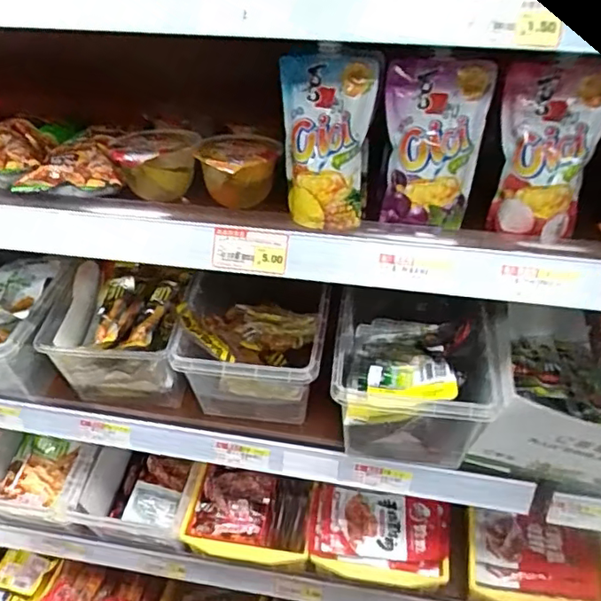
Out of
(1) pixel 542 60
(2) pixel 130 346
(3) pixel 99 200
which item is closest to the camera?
(1) pixel 542 60

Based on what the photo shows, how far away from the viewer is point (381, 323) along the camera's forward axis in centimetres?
75.1

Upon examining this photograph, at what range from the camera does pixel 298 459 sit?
0.68 m

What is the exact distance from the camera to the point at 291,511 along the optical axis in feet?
2.64

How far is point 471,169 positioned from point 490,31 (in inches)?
5.43

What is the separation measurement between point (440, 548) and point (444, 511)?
55 mm

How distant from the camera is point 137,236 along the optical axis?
543 mm

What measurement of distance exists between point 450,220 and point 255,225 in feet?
0.60

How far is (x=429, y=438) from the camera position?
0.63m

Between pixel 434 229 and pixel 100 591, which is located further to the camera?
pixel 100 591

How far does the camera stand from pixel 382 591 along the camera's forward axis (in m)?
0.80

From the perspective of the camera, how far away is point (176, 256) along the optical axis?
54.8 centimetres

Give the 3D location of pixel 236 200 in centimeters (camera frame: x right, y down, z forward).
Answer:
(-6.7, -10.4, 60.7)

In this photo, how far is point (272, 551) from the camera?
0.76m

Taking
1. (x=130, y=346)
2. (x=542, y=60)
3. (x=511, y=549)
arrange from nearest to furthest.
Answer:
(x=542, y=60) → (x=130, y=346) → (x=511, y=549)

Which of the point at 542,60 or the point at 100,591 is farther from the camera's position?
the point at 100,591

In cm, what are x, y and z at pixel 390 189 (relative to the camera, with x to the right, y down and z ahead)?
(8.3, -10.3, 53.7)

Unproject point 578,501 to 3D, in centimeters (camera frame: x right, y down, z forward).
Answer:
(31.7, 22.9, 66.1)

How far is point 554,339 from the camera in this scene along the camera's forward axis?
78.4cm

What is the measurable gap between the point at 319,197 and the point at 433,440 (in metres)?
0.30

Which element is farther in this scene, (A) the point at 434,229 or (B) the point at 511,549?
(B) the point at 511,549

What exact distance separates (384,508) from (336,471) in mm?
167

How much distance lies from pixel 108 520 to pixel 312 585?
294mm
